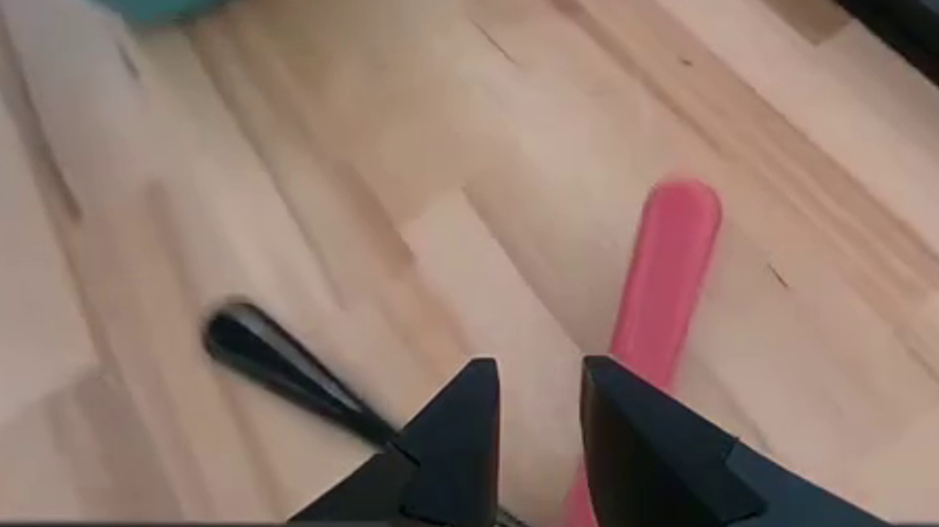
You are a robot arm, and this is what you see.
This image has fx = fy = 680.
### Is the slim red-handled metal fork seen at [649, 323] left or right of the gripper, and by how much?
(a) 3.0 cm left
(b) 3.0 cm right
b

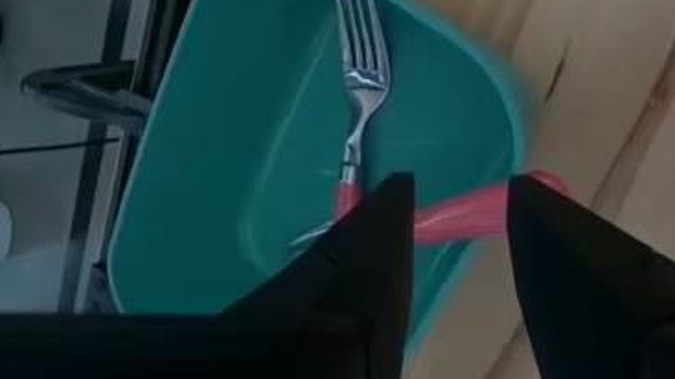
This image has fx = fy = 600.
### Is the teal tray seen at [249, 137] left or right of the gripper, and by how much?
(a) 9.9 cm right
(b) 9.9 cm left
b

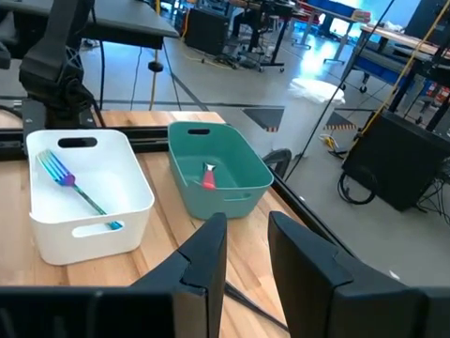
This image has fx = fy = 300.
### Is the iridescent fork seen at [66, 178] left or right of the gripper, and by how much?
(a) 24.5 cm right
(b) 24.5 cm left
b

